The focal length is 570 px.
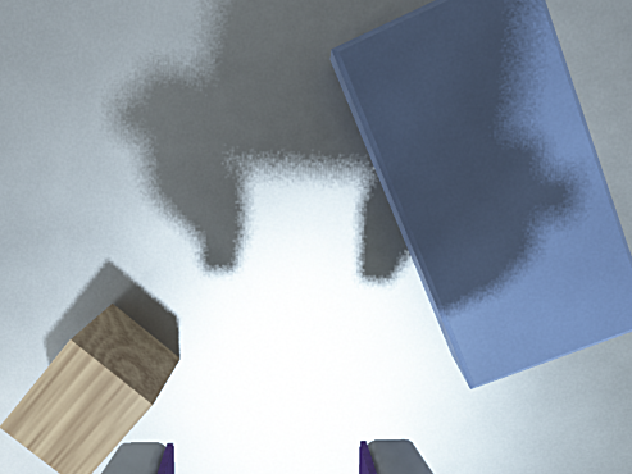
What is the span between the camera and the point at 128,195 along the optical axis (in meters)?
0.167

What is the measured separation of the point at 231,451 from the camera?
184mm

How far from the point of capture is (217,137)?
0.164m

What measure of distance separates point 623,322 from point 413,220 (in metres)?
0.059

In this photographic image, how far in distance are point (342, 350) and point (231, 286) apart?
40 mm

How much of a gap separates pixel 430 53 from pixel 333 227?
0.057 metres

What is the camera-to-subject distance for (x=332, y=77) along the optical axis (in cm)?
16.0

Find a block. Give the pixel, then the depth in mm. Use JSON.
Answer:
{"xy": [494, 176], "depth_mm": 140}

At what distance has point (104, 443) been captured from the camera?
0.493 feet

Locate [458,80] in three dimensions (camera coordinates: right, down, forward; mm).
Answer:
(33, -37, 135)

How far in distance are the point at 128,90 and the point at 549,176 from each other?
0.378ft

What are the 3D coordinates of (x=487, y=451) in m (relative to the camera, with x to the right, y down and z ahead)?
(0.054, 0.068, 0.182)

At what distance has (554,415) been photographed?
18.0 centimetres

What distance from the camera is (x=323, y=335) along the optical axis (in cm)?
17.5

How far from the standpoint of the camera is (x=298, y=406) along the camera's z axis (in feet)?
0.591
